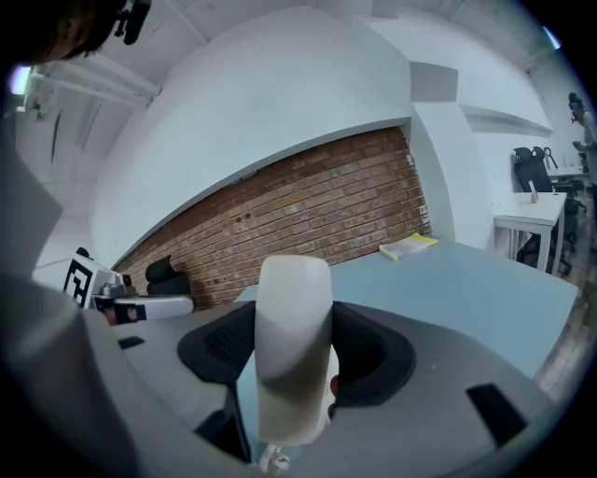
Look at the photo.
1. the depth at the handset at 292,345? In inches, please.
About 2.9 in from the camera.
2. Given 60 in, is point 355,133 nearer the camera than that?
yes
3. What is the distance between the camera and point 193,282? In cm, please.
It's about 101.4 cm away.
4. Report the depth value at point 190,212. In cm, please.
Roughly 91.5 cm.
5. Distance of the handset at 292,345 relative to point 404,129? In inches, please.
Looks like 42.3 in.
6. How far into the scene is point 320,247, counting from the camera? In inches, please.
It's roughly 31.8 in from the lens.
